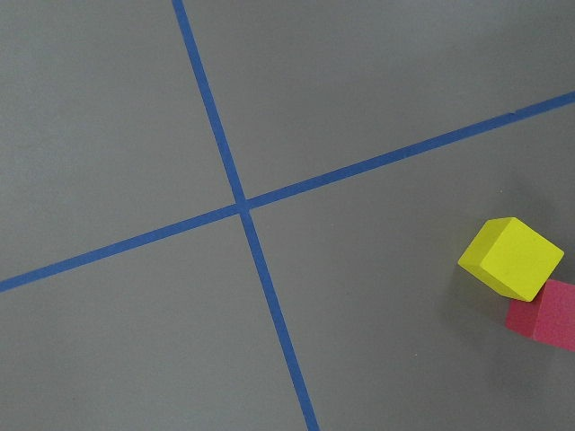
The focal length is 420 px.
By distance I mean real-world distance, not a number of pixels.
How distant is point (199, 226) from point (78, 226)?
11.7cm

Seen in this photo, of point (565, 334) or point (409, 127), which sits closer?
point (565, 334)

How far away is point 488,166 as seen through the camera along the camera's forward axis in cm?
38.4

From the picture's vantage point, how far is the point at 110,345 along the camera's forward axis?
38.9 cm

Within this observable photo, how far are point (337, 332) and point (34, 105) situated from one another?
1.191 ft

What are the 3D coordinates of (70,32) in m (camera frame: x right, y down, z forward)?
(-0.213, -0.181, 0.407)

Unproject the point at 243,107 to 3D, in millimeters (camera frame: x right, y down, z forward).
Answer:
(-41, -105, 396)

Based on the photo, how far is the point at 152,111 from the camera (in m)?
0.399

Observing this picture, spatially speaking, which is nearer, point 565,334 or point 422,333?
point 565,334

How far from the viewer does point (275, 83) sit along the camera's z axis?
396mm

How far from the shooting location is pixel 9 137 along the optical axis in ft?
1.326

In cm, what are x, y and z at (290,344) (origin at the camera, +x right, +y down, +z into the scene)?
(0.3, 11.7, 38.2)

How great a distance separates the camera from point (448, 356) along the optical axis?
37.6cm

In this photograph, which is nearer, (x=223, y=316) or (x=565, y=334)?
(x=565, y=334)

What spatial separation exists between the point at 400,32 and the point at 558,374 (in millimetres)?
345

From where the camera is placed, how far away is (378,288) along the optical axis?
1.252 ft

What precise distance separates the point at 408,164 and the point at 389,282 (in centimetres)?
11.0

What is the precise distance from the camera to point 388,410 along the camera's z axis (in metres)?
0.376

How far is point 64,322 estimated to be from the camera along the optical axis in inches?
15.44

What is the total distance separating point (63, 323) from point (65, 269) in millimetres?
51

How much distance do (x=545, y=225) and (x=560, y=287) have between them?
0.244 ft
